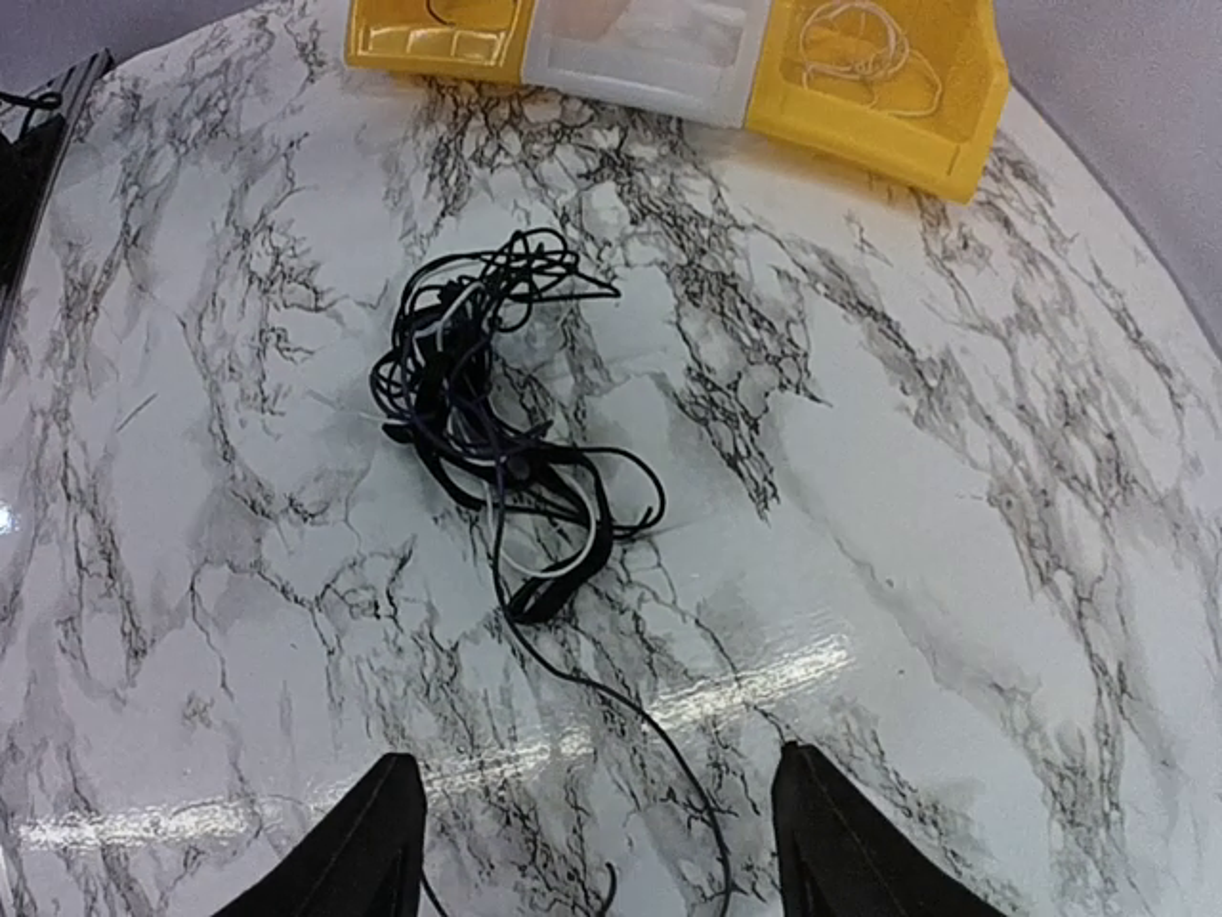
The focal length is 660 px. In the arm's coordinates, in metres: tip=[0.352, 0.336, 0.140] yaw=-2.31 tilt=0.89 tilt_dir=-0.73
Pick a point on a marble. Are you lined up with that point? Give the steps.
Marble: pixel (927, 421)
Spot straight below the gripper: (603, 762)
Offset right in the picture ≈ 0.139 m
Offset up in the picture ≈ 0.127 m
Picture right, in the arm's axes = (cos(yaw), sin(yaw)) = (cos(-2.31), sin(-2.31)) = (-0.674, -0.739)
Picture up, in the arm's axes = (-sin(yaw), cos(yaw)) = (0.739, -0.674)
Move = offset right × picture right + offset up × picture up = 0.139 × (-0.674, -0.739) + 0.127 × (0.739, -0.674) = (0.000, -0.188) m
New position = tip + move = (0.352, 0.336) + (0.000, -0.188) = (0.352, 0.148) m
Length of the move = √(0.000² + (-0.188)²) = 0.188 m
Lined up (within 0.02 m)? 0.188 ≥ 0.02, so no
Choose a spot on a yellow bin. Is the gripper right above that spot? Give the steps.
Yellow bin: pixel (875, 125)
Spot straight below the gripper: (603, 762)
Offset right in the picture ≈ 0.135 m
Offset up in the picture ≈ 0.264 m
Picture right, in the arm's axes = (cos(yaw), sin(yaw)) = (cos(-2.31), sin(-2.31)) = (-0.674, -0.739)
Picture up, in the arm's axes = (-sin(yaw), cos(yaw)) = (0.739, -0.674)
Move = offset right × picture right + offset up × picture up = 0.135 × (-0.674, -0.739) + 0.264 × (0.739, -0.674) = (0.104, -0.278) m
New position = tip + move = (0.352, 0.336) + (0.104, -0.278) = (0.456, 0.058) m
Length of the move = √(0.104² + (-0.278)²) = 0.297 m
Lined up (within 0.02 m)? 0.297 ≥ 0.02, so no
